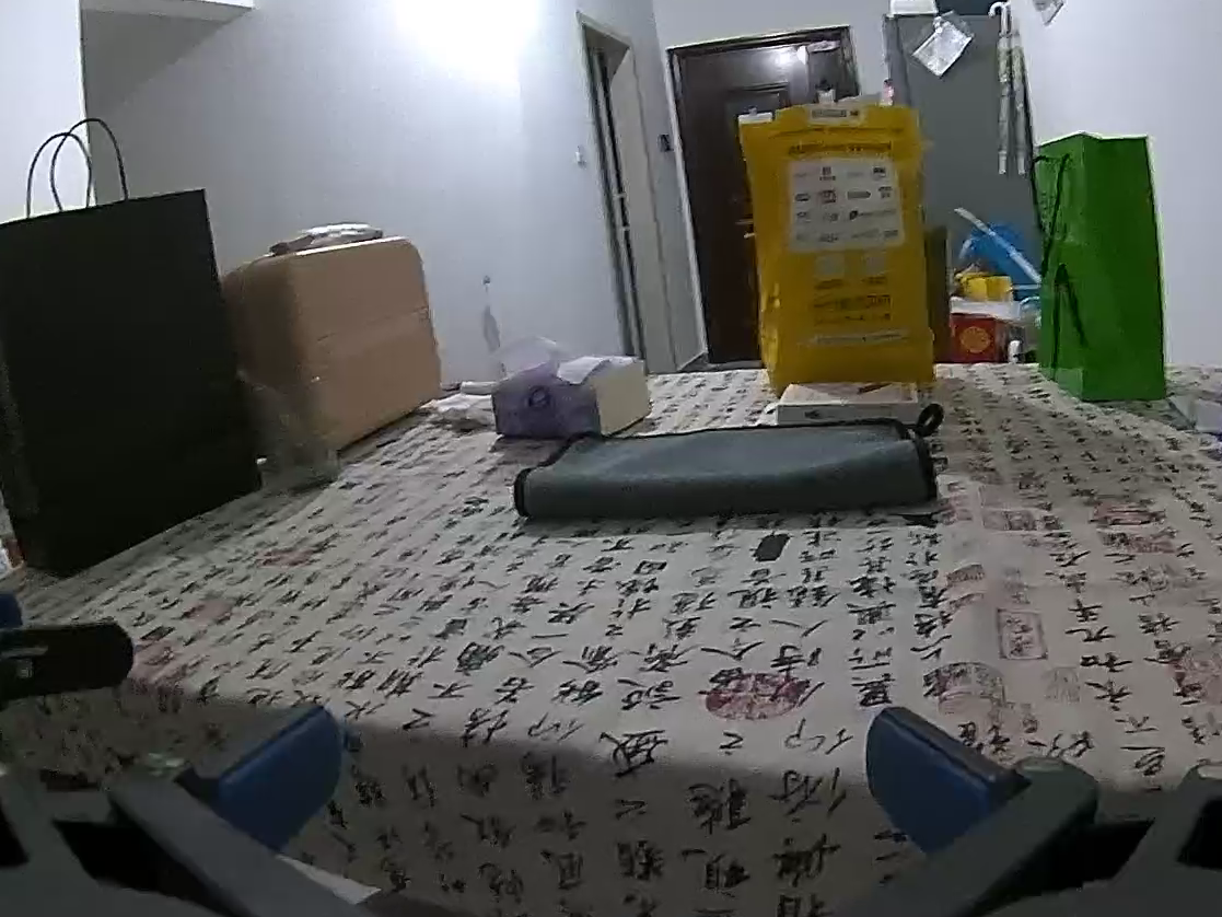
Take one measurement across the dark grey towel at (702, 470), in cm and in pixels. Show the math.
True span ≈ 28.9 cm
Edge pixels: (521, 472), (932, 469)
Span in pixels = sqrt((932 - 521)^2 + (472 - 469)^2) = 411 px
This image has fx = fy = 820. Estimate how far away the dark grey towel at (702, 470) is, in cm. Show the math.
Depth = focal length * true span / span in pixels = 820 * 28.9 / 411 = 57.7 cm
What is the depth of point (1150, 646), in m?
0.31
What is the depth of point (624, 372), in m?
0.81
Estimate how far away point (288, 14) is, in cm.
306.4
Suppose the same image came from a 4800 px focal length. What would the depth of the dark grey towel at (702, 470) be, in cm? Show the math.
Depth = focal length * true span / span in pixels = 4800 * 28.9 / 411 = 337.5 cm
